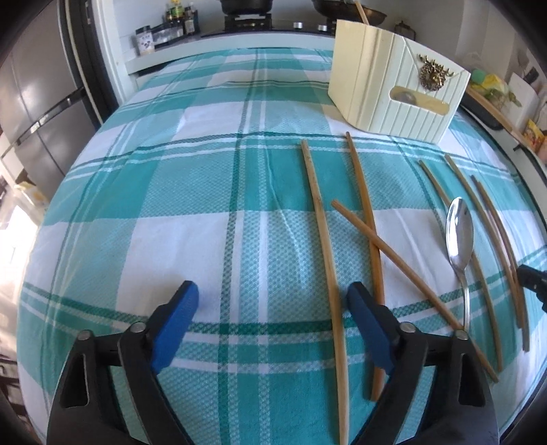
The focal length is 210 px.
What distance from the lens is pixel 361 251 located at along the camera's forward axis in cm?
12.9

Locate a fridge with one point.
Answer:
(37, 89)

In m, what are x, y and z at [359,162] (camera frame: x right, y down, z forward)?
(0.079, -0.058, 0.173)

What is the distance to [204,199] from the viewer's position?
15.2cm

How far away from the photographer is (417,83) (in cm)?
14.2

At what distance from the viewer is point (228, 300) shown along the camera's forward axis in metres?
0.113

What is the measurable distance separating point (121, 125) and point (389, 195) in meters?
0.362

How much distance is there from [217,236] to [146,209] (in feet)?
0.228

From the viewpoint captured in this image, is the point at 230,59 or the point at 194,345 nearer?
the point at 194,345

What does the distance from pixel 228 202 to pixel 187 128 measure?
0.425ft

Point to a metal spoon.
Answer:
(459, 236)

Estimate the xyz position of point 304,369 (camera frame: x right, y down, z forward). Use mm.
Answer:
(17, 74, 92)

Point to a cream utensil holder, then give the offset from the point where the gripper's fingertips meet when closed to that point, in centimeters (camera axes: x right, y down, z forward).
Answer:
(396, 89), offset (12.9, -17.6, 2.5)

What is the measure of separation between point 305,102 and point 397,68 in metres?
0.131

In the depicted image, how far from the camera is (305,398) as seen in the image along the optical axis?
82 millimetres

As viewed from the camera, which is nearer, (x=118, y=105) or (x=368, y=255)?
(x=368, y=255)

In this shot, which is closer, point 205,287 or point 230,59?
point 205,287

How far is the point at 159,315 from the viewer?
7.6 cm

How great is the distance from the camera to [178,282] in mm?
118

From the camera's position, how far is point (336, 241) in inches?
5.26
